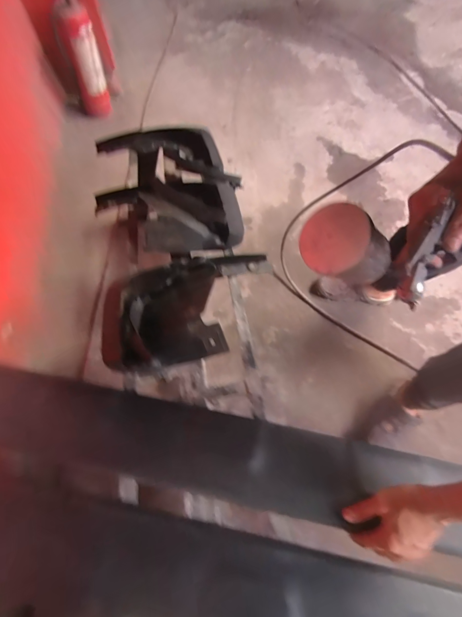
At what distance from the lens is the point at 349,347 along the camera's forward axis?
101.5 centimetres

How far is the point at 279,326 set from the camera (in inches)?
41.67

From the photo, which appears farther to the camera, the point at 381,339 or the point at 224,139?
the point at 224,139

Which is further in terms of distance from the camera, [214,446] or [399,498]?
[214,446]

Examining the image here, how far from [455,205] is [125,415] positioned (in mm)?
644

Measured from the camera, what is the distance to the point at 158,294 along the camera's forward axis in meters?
0.653

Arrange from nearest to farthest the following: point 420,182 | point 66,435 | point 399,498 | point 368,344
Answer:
point 399,498 → point 66,435 → point 368,344 → point 420,182

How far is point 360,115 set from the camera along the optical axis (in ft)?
5.217

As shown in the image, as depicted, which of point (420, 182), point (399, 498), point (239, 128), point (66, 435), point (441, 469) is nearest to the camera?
point (399, 498)

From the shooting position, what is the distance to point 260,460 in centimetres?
53.8

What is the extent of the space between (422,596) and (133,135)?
3.880 feet

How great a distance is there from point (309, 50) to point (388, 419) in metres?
2.171

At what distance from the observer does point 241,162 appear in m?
1.432

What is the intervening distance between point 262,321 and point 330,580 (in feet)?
2.256

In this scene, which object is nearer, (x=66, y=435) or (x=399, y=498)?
(x=399, y=498)

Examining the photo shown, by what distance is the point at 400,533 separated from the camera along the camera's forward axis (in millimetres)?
451

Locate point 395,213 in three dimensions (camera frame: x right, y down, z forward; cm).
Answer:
(68.4, -40.0, 126.4)

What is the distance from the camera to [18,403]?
0.617m

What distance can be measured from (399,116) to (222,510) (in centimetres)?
190.3

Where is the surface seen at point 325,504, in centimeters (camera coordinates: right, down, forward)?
(15.2, 30.9, 51.8)

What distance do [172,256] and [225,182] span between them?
258 mm

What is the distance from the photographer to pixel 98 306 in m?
1.069

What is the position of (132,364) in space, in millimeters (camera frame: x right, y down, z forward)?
(-189, 106, 626)
